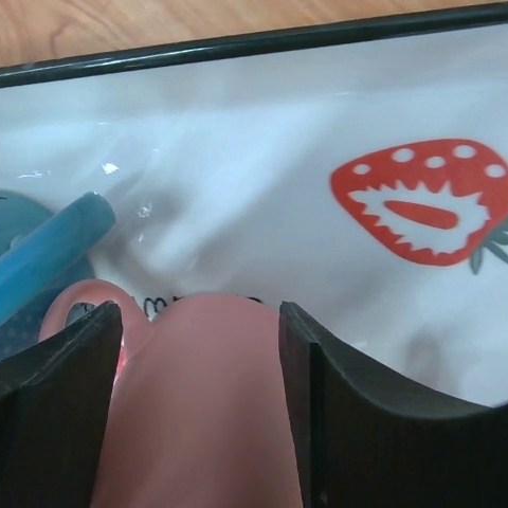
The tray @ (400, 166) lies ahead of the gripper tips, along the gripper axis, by four centimetres.
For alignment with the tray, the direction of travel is right.
